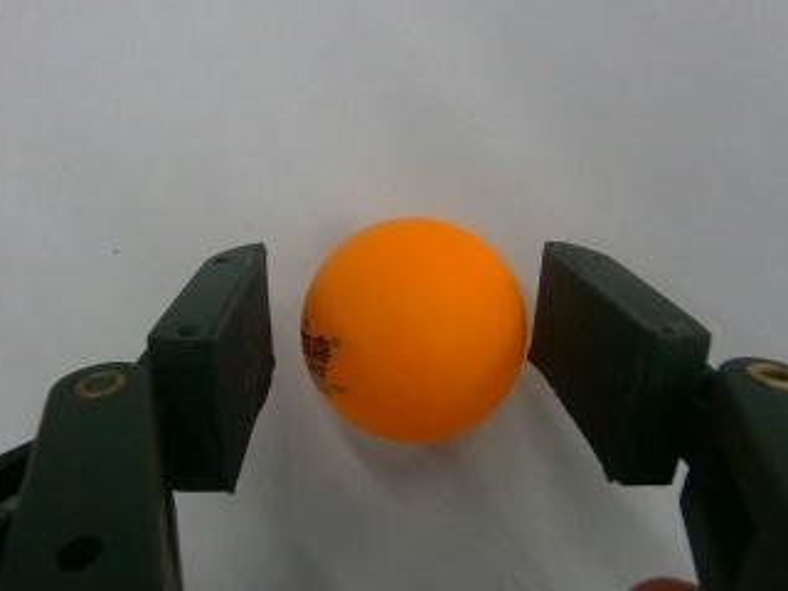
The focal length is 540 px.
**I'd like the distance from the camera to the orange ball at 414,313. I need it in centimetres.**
Roughly 8.0 cm.

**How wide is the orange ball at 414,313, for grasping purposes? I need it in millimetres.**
Roughly 36 mm.

